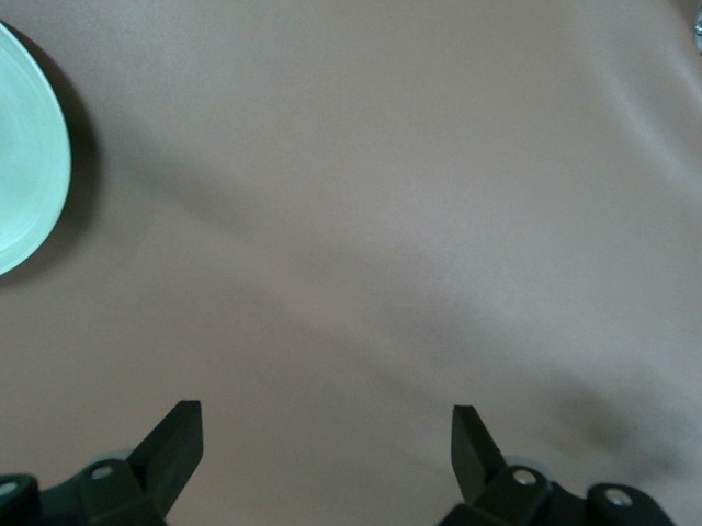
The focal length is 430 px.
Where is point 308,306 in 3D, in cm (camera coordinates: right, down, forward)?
(-3.8, 3.2, 35.6)

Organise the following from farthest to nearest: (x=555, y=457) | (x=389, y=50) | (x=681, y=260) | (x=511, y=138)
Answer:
1. (x=555, y=457)
2. (x=681, y=260)
3. (x=511, y=138)
4. (x=389, y=50)

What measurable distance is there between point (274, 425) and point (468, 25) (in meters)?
0.37

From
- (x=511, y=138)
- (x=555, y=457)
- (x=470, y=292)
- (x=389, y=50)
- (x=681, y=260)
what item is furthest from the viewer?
(x=555, y=457)

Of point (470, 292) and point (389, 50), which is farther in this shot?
point (470, 292)

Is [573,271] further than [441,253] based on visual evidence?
Yes

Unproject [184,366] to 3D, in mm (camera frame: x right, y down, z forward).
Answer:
(-141, 82, 352)

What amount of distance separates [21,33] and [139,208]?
0.430 feet

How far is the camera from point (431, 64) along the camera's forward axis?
0.32 m

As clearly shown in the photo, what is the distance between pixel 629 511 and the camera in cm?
9.1

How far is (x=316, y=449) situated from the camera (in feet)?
1.28

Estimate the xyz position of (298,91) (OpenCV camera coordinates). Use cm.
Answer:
(-4.1, -13.1, 31.5)

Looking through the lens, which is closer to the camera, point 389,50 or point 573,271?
point 389,50

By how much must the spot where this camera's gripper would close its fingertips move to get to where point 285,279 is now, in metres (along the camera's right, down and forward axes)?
(-0.046, -0.052, 0.183)

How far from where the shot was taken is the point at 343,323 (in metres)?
0.36

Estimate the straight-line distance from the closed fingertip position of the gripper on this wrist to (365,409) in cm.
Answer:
23.5

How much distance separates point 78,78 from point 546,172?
0.36 metres

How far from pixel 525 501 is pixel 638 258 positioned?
0.38 m

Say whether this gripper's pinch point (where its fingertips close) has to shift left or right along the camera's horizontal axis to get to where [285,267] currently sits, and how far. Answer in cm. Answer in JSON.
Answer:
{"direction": "left", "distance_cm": 4.5}

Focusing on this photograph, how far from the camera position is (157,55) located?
29.5 centimetres

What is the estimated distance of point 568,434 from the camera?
433 mm

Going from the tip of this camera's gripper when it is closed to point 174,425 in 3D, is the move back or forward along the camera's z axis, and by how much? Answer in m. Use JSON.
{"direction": "back", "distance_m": 0.034}

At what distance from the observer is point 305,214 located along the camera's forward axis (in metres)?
0.34

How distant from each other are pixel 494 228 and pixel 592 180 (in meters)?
0.10

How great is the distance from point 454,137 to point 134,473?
31.1 cm

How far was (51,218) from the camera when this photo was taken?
288 millimetres

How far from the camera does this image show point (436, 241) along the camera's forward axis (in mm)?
358
